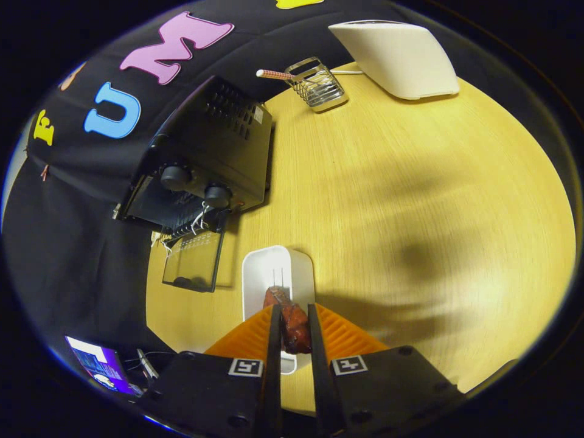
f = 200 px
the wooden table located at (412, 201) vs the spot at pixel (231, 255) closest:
the wooden table located at (412, 201)
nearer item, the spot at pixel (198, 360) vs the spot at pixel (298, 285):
the spot at pixel (198, 360)
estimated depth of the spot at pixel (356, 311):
180 mm
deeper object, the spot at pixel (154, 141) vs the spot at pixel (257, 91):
the spot at pixel (257, 91)
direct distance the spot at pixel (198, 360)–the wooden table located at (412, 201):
233 mm
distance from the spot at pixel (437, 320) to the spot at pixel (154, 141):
365 mm
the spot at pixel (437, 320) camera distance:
127 mm
